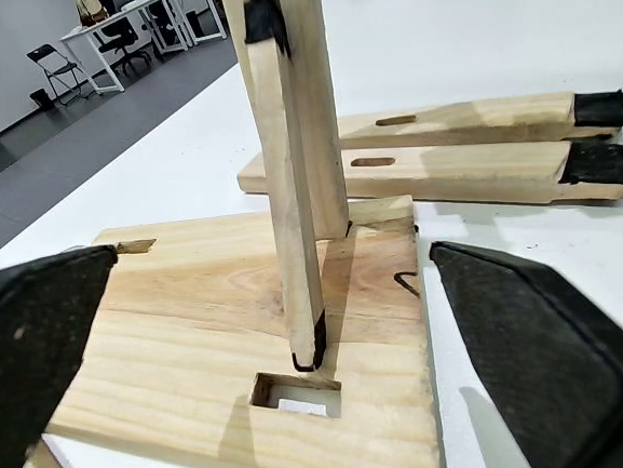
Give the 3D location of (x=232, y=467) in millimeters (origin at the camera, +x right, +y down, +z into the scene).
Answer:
(-30, 88, 120)

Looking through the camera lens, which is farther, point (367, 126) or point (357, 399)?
point (367, 126)

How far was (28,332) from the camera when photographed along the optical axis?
60 millimetres

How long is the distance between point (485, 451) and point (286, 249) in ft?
0.33

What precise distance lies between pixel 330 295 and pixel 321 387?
43 millimetres

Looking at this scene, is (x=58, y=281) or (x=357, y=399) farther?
(x=357, y=399)

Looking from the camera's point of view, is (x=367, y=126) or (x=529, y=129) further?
(x=367, y=126)

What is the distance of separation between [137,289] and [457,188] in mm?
209

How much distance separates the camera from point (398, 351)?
13.1 cm

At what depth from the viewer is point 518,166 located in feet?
0.63

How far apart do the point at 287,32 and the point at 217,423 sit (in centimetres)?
15.8

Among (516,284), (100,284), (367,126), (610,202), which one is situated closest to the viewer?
(516,284)

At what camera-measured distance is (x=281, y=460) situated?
0.371 ft

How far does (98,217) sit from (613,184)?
434mm

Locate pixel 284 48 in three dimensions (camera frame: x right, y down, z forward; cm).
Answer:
(-1.0, -7.1, 12.7)

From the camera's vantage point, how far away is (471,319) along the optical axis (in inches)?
3.19

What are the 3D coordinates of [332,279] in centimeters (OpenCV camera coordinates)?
(1.0, 2.3, 16.8)

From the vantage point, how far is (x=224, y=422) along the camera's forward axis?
0.420 ft

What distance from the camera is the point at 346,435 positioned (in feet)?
0.37

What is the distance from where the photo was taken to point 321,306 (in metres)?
0.14

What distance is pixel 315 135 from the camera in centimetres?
15.5

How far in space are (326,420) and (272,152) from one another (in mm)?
100

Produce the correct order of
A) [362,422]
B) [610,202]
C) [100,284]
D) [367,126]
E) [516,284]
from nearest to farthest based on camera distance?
[516,284] → [100,284] → [362,422] → [610,202] → [367,126]
